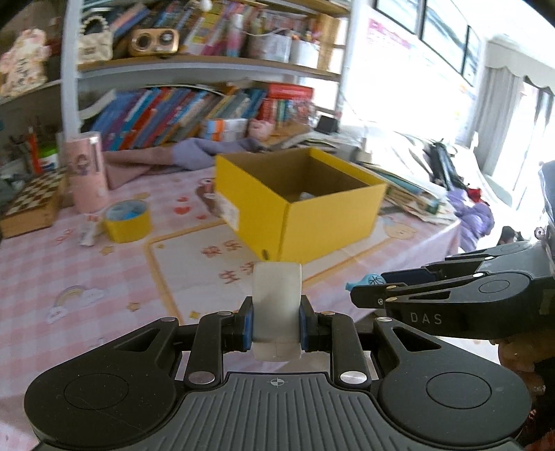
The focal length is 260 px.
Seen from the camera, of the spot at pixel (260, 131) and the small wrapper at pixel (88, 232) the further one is the spot at pixel (260, 131).
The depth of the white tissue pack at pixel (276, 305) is 4.9 inches.
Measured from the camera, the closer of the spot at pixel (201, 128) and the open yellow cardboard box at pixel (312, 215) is the open yellow cardboard box at pixel (312, 215).
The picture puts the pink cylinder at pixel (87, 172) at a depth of 16.0 inches.
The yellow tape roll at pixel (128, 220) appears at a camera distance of 14.9 inches.
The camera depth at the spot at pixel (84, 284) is 11.9 inches.
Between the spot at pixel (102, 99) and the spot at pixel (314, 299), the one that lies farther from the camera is the spot at pixel (102, 99).
